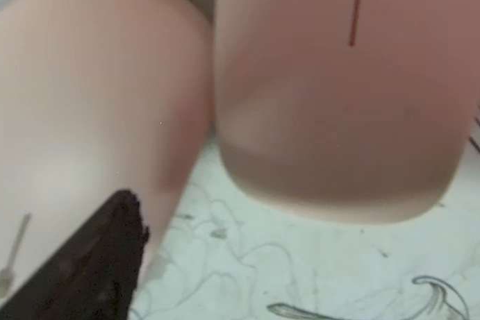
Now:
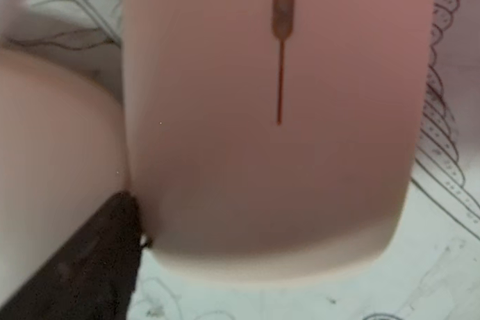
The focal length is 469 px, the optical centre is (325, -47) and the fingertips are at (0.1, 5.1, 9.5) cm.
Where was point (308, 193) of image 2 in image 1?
[372, 119]
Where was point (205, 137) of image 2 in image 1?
[283, 53]
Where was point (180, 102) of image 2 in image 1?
[264, 18]
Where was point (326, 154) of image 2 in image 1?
[393, 84]
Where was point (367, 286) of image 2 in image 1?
[419, 244]
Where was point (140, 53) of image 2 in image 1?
out of view
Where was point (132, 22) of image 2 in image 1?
out of view
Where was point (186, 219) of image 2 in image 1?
[257, 140]
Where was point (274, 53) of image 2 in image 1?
out of view
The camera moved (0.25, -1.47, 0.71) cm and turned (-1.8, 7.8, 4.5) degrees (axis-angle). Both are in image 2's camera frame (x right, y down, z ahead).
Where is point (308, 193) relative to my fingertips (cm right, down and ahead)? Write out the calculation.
In image 1: (372, 119)
Lens distortion: small
Without the rotation = (372, 119) rotated by (1.8, -7.8, -4.5) degrees = (320, 100)
Parallax in y = 100 - 193 = -93 px
Pixels from centre = 100 - (-47) = 147 px
Depth = (focal length · move down - pixels from centre · move ahead) / parallax = (469 · (-1.47) - 147 · 0.71) / (-93) = (-689.43 - 104.37) / (-93) = -793.8 / (-93) = 8.5 cm
Right of the camera ≈ -0.3 cm
Down from the camera ≈ 4.1 cm
Offset = (right, down, depth) - fingertips = (-0.3, 4.1, 8.5) - (0.1, 5.1, 9.5) = (-0.4, -1.0, -1.0) cm
Between the fingers? maybe
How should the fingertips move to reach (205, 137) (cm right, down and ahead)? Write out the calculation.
In image 1: (283, 53)
Lens distortion: small
Without the rotation = (283, 53) rotated by (1.8, -7.8, -4.5) degrees = (226, 45)
Parallax in y = 45 - 137 = -92 px
Pixels from centre = 45 - (-47) = 92 px
Depth = (focal length · move down - pixels from centre · move ahead) / parallax = (469 · (-1.47) - 92 · 0.71) / (-92) = (-689.43 - 65.32) / (-92) = -754.75 / (-92) = 8.2 cm
Right of the camera ≈ -2.1 cm
Down from the camera ≈ 3.0 cm
Offset = (right, down, depth) - fingertips = (-2.1, 3.0, 8.2) - (0.1, 5.1, 9.5) = (-2.2, -2.1, -1.3) cm
Between the fingers? no
